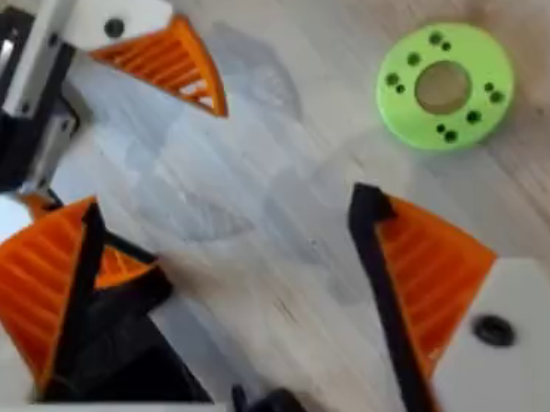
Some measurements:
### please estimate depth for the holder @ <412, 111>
0.398 m

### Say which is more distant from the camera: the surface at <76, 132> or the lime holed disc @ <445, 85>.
the surface at <76, 132>

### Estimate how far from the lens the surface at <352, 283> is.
0.444 m

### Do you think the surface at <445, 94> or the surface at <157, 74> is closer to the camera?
the surface at <157, 74>

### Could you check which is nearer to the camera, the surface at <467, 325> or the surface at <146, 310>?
the surface at <467, 325>

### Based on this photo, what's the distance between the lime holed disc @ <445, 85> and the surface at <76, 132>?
0.311 m

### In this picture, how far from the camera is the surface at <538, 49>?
0.394 m

